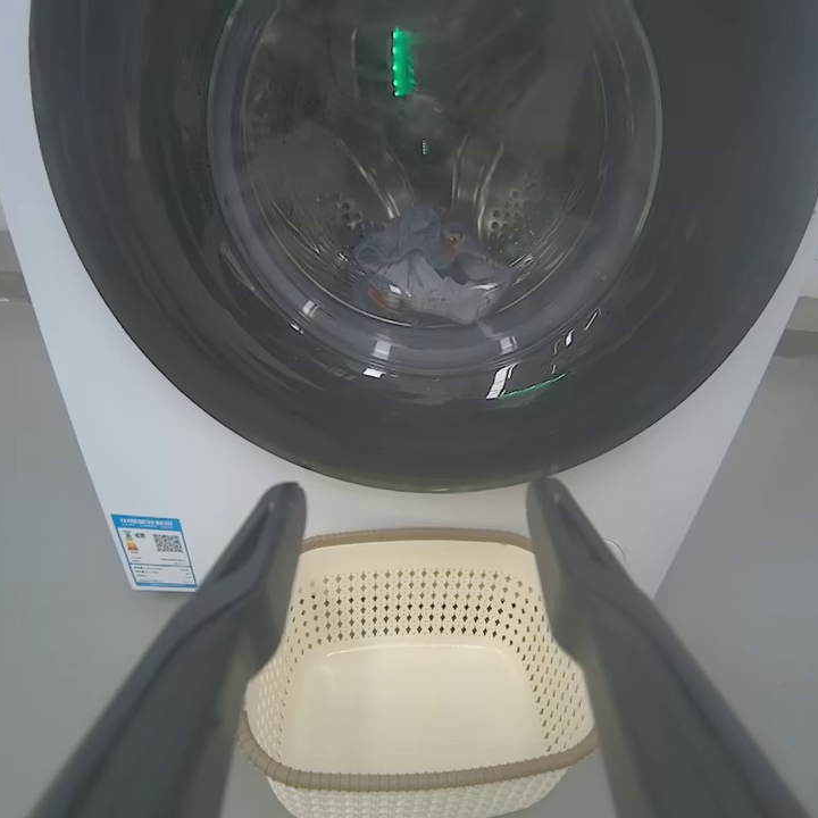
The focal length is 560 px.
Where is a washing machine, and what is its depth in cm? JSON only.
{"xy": [418, 231], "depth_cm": 52.4}
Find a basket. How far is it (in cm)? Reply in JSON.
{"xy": [418, 717], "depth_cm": 52.4}
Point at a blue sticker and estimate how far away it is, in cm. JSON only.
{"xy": [151, 535], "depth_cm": 55.0}
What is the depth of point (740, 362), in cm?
44.9
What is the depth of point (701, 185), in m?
0.338
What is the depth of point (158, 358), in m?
0.397
